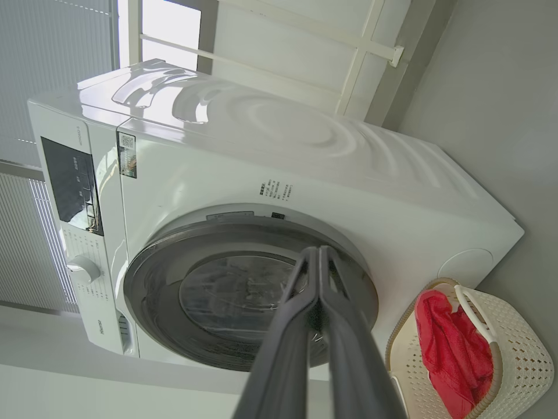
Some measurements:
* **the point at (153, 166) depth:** 421 mm.
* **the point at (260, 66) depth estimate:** 1146 mm.
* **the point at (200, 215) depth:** 446 mm.
